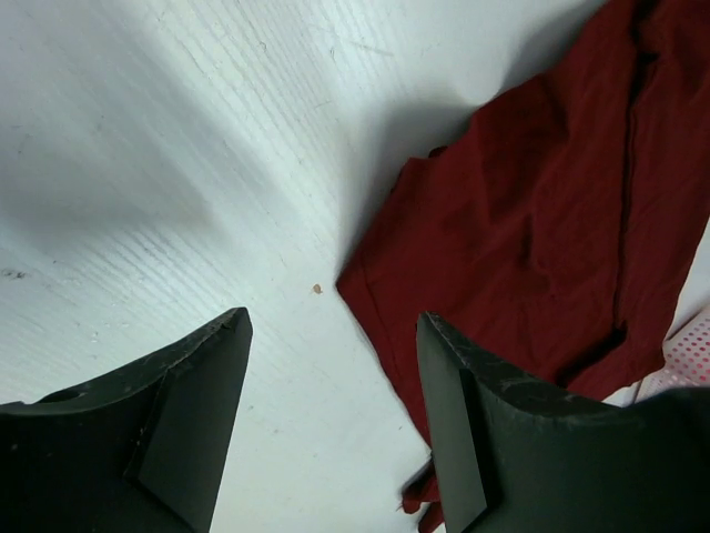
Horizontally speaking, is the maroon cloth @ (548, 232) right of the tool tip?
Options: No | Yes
Yes
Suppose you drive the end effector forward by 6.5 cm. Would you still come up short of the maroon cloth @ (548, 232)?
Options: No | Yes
Yes
